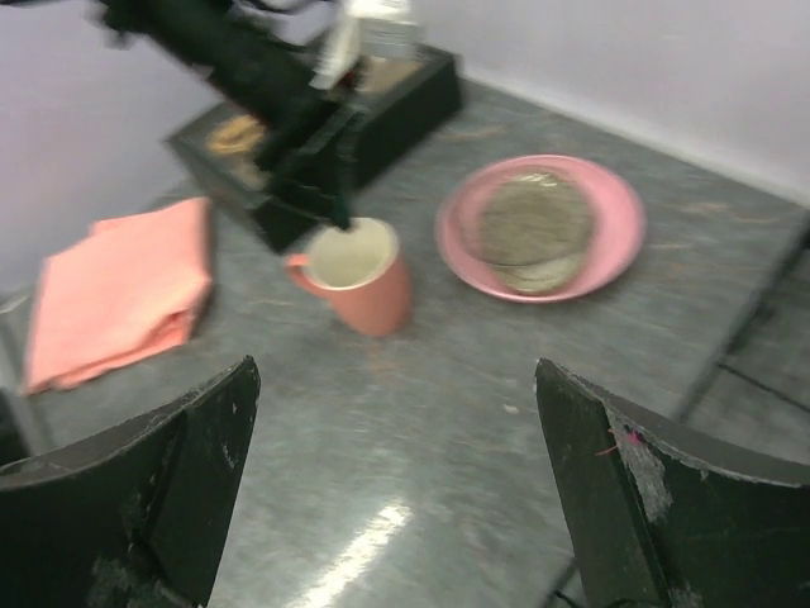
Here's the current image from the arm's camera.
how far ahead along the gripper direction is the mug
(Unit: centimetres) Number only.
Answer: 27.2
Say whether the pink plate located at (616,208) is less than 80 cm from the pincer tips.
Answer: yes
What lateral correction lines the TCP up with the mug? (Unit: centimetres) Number only. Positive means right.
Answer: -4.3
